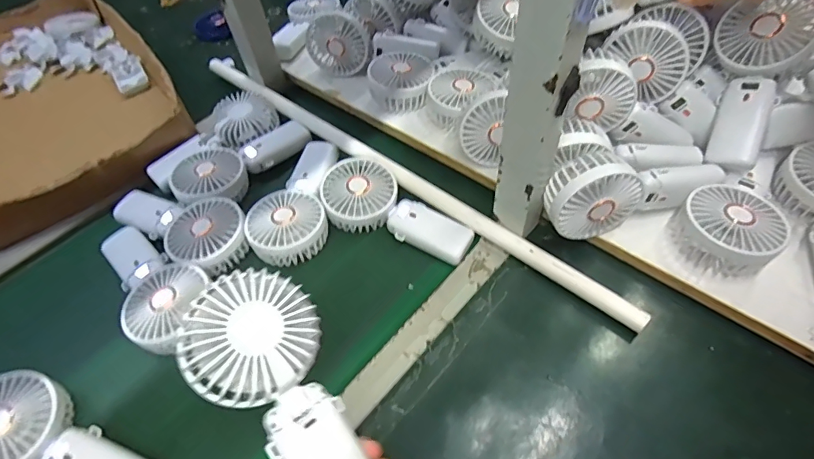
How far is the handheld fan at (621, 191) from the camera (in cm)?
46.9
